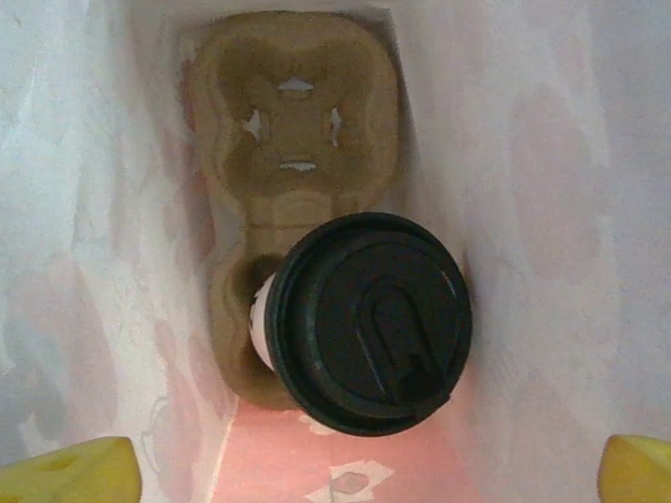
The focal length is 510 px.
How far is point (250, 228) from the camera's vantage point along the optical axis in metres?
0.28

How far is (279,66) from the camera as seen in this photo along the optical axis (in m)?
0.29

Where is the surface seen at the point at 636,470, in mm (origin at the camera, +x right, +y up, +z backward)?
(47, -34, -76)

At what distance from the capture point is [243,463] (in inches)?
9.02

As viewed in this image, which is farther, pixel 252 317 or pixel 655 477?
pixel 252 317

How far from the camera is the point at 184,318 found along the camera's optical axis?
0.778ft

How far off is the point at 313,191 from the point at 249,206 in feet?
0.12

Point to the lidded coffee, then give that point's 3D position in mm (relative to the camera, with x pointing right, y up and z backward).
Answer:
(370, 322), at (13, -26, -184)

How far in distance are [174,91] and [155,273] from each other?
10.1 cm

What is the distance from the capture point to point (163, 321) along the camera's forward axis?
0.688 feet

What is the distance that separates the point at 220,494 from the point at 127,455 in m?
0.13

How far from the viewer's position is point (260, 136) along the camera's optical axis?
0.987ft

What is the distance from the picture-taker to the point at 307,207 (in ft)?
0.93

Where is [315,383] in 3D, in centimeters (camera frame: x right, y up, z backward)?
(-0.7, -4.8, -18.5)

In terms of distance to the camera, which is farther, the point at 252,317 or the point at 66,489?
the point at 252,317

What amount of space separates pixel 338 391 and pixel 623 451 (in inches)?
4.44

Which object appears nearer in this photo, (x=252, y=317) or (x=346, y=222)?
(x=346, y=222)

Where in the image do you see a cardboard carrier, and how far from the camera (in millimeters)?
(362, 74), 278 millimeters

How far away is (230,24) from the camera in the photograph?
266 millimetres
